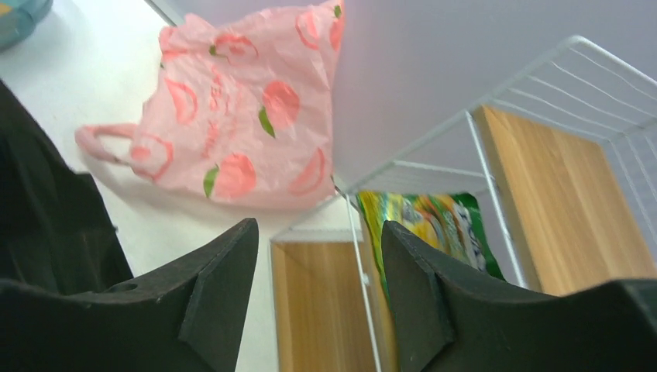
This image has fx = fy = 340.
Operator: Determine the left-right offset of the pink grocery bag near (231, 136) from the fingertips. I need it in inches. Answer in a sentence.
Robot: In the left-right direction, the pink grocery bag near (231, 136) is displaced from the claw by 5.2 in to the left.
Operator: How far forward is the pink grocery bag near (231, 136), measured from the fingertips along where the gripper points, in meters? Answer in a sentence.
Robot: Looking down the gripper's axis, the fingertips are behind the pink grocery bag near (231, 136) by 0.285 m.
